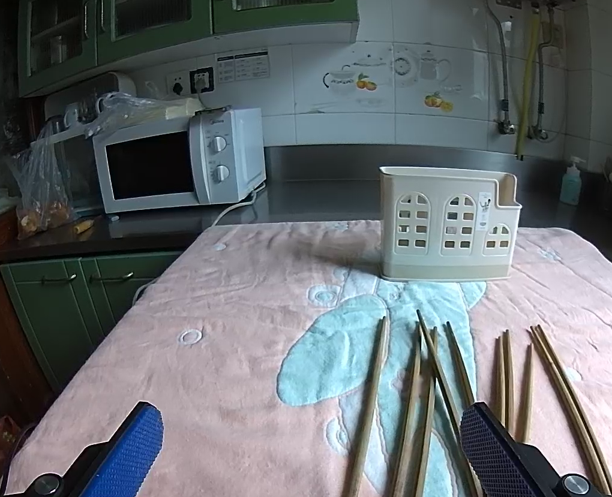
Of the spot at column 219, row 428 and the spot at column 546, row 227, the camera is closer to the spot at column 219, row 428.
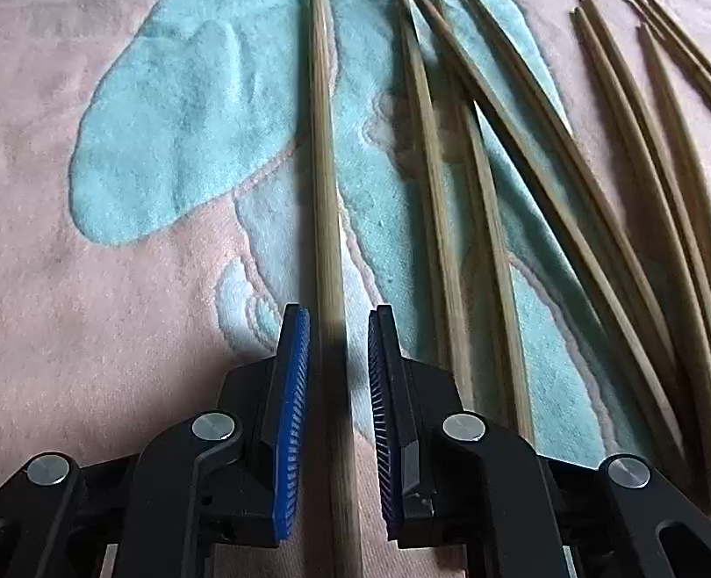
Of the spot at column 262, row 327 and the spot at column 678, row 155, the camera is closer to the spot at column 262, row 327.
